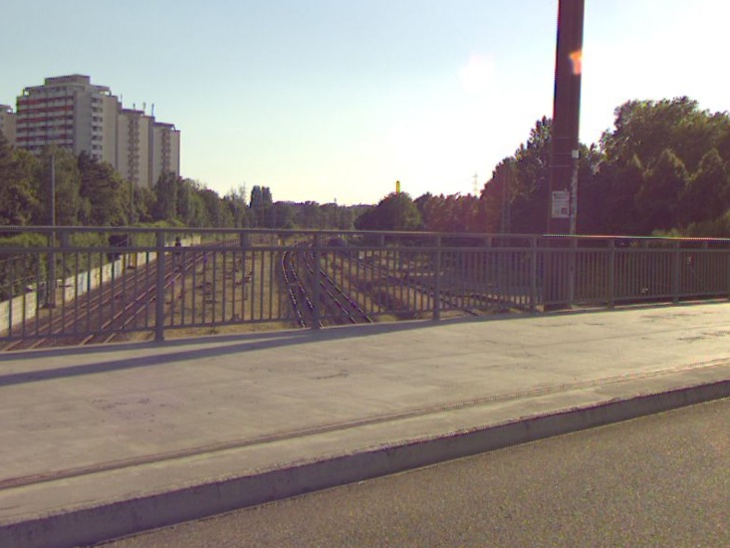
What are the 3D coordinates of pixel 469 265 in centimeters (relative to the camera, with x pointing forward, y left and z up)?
(1469, -147, 13)

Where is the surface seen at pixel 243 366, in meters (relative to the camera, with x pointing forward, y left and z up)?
(8.76, 1.09, -0.79)

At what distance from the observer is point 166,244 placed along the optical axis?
10.6 meters

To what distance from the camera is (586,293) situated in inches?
668

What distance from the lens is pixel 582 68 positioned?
16.9 meters

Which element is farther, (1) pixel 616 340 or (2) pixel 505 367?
(1) pixel 616 340

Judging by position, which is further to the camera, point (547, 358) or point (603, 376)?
point (547, 358)

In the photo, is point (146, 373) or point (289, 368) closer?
point (146, 373)

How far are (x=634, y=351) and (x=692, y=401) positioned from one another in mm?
1852

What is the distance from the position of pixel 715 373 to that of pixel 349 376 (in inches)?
141

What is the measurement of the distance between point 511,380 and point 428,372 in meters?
0.72

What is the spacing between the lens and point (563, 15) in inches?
665

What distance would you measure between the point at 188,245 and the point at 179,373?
2718 millimetres

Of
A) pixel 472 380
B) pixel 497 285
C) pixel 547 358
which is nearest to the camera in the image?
pixel 472 380

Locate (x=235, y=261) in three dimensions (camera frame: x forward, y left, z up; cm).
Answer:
(1129, 150, 14)

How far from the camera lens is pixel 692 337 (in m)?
12.7

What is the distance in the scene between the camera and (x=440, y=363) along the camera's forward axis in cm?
954

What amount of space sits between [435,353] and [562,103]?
26.6ft

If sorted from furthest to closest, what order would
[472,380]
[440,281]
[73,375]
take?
[440,281] > [472,380] > [73,375]

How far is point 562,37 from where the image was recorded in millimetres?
16972

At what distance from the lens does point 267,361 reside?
912cm

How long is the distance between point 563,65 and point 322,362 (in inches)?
370

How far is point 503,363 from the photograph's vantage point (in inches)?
379
